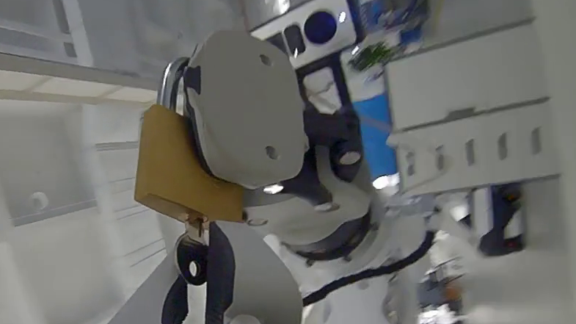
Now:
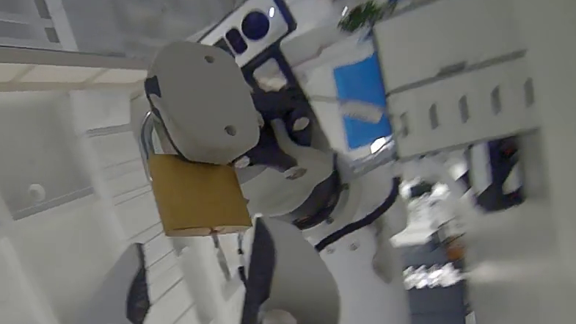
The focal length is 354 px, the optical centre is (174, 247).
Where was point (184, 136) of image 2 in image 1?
[216, 147]
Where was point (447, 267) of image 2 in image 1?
[443, 307]
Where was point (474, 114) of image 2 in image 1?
[480, 158]
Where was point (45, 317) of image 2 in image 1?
out of view
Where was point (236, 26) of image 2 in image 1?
moved
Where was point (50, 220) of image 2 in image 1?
[51, 229]
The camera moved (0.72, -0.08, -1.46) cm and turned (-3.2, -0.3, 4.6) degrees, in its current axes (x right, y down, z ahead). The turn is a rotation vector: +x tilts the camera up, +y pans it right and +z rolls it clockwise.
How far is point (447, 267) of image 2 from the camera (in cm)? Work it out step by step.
In image 1: (443, 307)
Lens distortion: too large to triangulate
Depth: about 357.7 cm
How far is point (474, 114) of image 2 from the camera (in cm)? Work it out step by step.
In image 1: (480, 158)
Lens distortion: too large to triangulate
Depth: about 171.4 cm
